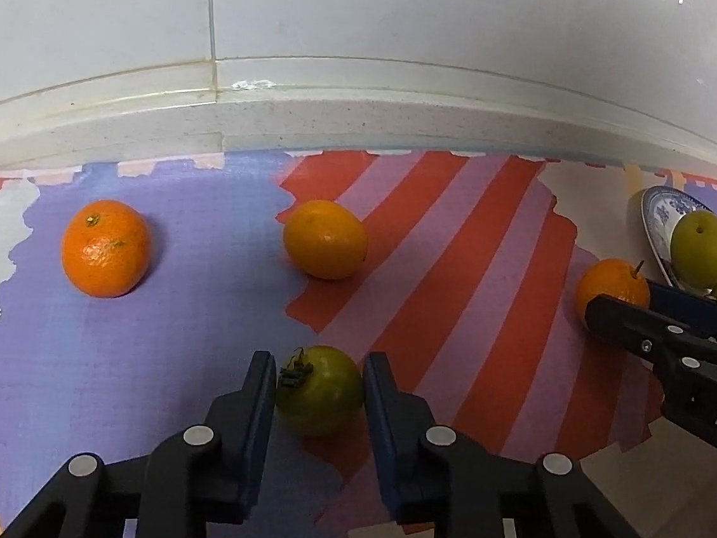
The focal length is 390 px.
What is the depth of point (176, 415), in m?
0.123
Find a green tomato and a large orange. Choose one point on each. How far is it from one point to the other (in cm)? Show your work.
Green tomato: at (321, 395), depth ≈ 10.9 cm
Large orange: at (106, 243), depth ≈ 13.5 cm
Difference in the image plane ≈ 9.5 cm
Depth difference = 13.5 − 10.9 = 2.6 cm
Total distance = √(difference in the image plane² + depth difference²) = √(9.5² + 2.6²) = 9.8 cm
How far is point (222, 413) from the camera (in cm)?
8.8
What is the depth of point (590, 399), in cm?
13.2
